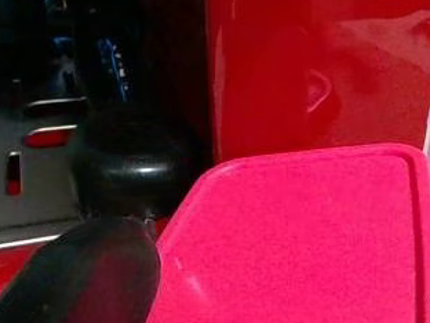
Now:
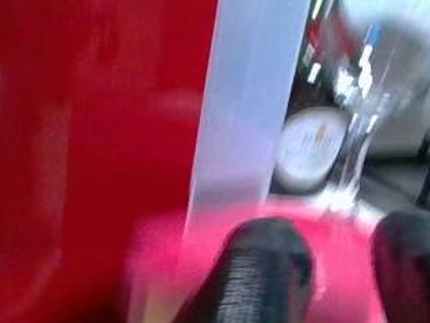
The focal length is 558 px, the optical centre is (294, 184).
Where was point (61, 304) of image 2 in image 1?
hidden
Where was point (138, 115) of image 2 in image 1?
[376, 56]
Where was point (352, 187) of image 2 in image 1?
out of view
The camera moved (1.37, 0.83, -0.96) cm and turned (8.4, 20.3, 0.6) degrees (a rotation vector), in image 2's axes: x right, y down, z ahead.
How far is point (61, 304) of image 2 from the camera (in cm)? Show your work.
Match in image 1: hidden, so can't triangulate
Estimated depth ~ 17.8 cm
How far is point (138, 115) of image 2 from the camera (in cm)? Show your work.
Match in image 1: (376, 56)
Lens distortion: small
Corrected for the turn = (376, 56) rotated by (-8.4, -20.3, -0.6) degrees = (175, 140)
Disparity in x = 175 - 138 = 37 px
Pixels from centre = 175 - 294 = -119 px
Depth = (focal length * move right - pixels from centre * move ahead) / disparity = (558 * 1.37 - (-119) * (-0.96)) / 37 = (764.46 - 114.24) / 37 = 650.22 / 37 = 17.6 cm
